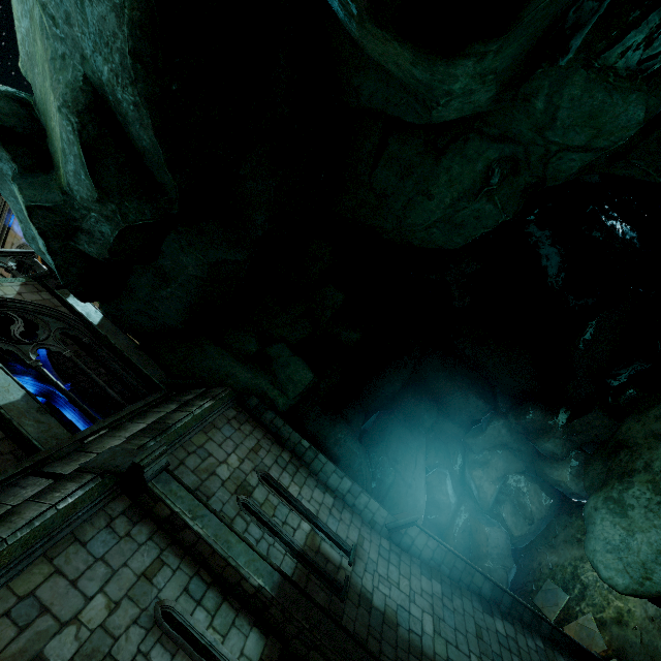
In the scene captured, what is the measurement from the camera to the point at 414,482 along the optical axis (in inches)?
550

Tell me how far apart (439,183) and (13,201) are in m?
9.22

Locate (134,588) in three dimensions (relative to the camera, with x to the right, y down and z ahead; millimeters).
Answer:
(-3028, 3987, 5113)

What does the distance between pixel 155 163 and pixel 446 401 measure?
15880 mm

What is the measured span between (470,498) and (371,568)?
402 inches

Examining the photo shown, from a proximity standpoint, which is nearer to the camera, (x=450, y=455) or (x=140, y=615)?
(x=140, y=615)

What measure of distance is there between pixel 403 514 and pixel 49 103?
12487 millimetres

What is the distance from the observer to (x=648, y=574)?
20.3 feet

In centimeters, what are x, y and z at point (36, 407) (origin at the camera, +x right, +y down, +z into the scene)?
(-607, 159, 683)

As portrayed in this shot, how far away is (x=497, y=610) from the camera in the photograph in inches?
365

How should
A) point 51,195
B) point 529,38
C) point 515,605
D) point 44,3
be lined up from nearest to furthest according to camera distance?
point 529,38
point 44,3
point 51,195
point 515,605

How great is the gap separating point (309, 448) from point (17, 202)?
9098 mm

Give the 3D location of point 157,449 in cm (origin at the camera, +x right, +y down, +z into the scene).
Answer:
(-322, 222, 616)

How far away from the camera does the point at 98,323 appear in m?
9.70

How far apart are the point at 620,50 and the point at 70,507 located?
384 inches

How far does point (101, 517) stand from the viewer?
218 inches

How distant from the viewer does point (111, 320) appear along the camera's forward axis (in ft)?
33.0

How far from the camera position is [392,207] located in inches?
337

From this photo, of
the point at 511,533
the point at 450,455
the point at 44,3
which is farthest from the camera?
the point at 450,455

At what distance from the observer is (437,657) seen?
23.8 feet

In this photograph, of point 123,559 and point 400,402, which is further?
point 400,402

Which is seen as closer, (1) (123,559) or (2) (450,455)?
(1) (123,559)

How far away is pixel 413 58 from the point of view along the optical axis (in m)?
3.85
